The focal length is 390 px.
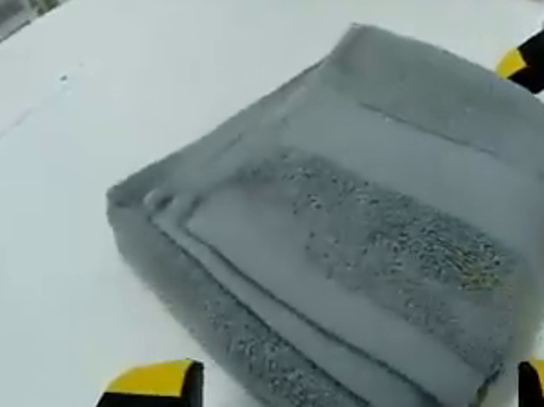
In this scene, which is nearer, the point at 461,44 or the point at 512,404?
the point at 512,404

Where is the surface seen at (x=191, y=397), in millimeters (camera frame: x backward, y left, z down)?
(-96, 25, 52)

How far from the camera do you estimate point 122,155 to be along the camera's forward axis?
27.1cm

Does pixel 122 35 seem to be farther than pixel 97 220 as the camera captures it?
Yes

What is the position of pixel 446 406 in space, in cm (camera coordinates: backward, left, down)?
(-10.7, -5.4, 6.9)

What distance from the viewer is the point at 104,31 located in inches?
20.03

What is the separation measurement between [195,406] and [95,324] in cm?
11.0

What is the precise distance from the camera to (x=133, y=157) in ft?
0.875

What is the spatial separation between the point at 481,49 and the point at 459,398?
0.307 metres

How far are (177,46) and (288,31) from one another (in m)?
0.125

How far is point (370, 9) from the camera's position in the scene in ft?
1.259

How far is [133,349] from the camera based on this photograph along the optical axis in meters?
0.167

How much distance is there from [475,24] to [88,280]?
1.354 feet

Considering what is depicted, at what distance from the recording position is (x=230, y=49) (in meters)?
0.359

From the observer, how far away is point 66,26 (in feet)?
2.026

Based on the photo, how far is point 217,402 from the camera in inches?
5.68

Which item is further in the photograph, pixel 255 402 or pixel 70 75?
pixel 70 75

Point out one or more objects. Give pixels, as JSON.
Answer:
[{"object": "folded grey towel", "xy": [361, 233]}]
